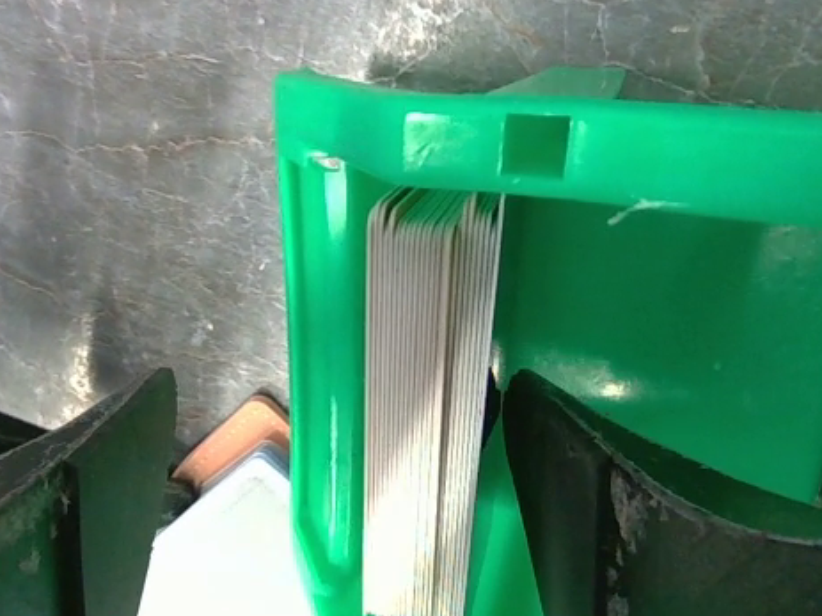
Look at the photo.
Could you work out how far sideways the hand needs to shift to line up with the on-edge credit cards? 15 mm right
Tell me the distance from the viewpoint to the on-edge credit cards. 112 mm
